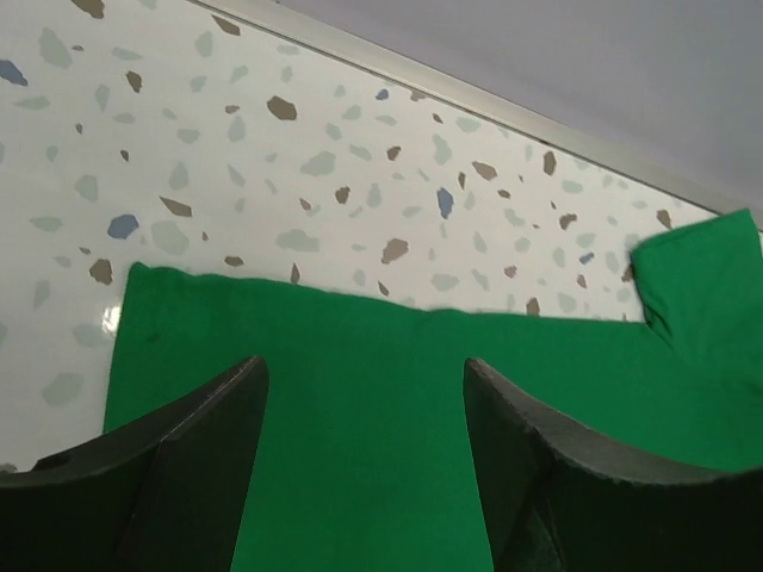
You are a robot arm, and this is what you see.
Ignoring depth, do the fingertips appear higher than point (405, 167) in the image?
No.
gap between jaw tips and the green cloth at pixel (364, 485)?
165 mm.
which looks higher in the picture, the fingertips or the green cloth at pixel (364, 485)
The fingertips.
